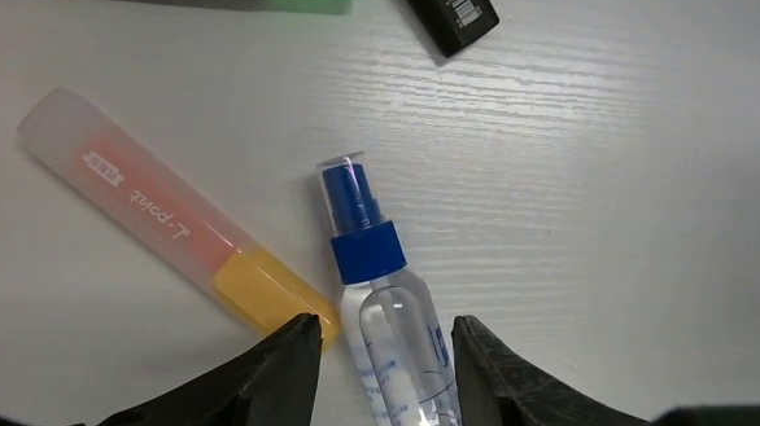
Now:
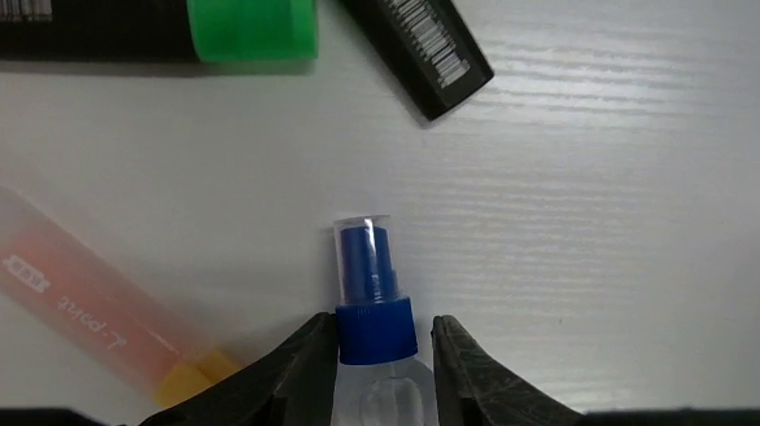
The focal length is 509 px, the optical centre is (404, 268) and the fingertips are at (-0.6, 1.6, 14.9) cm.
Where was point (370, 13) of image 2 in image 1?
out of view
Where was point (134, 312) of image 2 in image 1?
[195, 208]
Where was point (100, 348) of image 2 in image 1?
[165, 239]
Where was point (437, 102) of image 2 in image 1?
[454, 40]
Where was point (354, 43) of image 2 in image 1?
out of view
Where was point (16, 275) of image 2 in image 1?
[93, 169]
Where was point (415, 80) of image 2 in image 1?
[436, 23]
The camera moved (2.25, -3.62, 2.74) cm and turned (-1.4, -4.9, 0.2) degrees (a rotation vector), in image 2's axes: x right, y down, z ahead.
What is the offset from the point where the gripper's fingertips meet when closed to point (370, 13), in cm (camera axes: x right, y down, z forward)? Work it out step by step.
Match in image 1: out of view, so can't triangulate
Estimated depth ≈ 13.8 cm
Right of the camera = (x - centre x) × depth / focal length = (370 - 404) × 13.8 / 509 = -0.9 cm
Down from the camera = (y - centre y) × depth / focal length = (13 - 268) × 13.8 / 509 = -6.9 cm
From the fingertips = (right, down, depth) - fingertips = (-0.9, -6.9, 13.8) - (-0.6, 1.6, 14.9) = (-0.3, -8.5, -1.1) cm
Is that point where the fingertips would close? no
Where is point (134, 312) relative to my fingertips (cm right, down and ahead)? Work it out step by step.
Match in image 1: (195, 208)
Lens distortion: small
Corrected for the turn = (195, 208) rotated by (1.4, 4.9, -0.2) degrees = (243, 198)
Parallax in y = 198 - 312 = -114 px
Pixels from centre = 198 - 268 = -70 px
Depth = (focal length × move down - pixels from centre × move ahead) / parallax = (509 × (-3.62) - (-70) × 2.74) / (-114) = (-1842.58 - (-191.8)) / (-114) = -1650.78 / (-114) = 14.5 cm
Right of the camera = (x - centre x) × depth / focal length = (134 - 404) × 14.5 / 509 = -7.7 cm
Down from the camera = (y - centre y) × depth / focal length = (312 - 268) × 14.5 / 509 = 1.3 cm
From the fingertips = (right, down, depth) - fingertips = (-7.7, 1.3, 14.5) - (-0.6, 1.6, 14.9) = (-7.1, -0.3, -0.4) cm
Is that point where the fingertips would close? no
